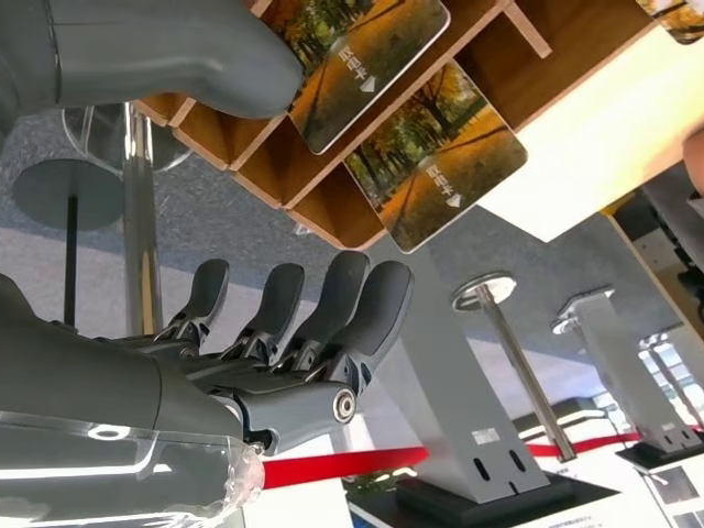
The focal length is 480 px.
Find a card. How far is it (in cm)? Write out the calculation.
Pixel: (444, 151)
Edges: (372, 205), (493, 108)
Size in pixels = sqrt((493 - 372)**2 + (205 - 108)**2) = 155 px
Real size ~ 5.2 cm
Distance from the camera = focal length * real size / size in pixels = 480 * 5.2 / 155 = 16.1 cm
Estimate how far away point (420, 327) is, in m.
1.213
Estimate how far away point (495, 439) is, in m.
1.060
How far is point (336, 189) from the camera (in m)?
0.203
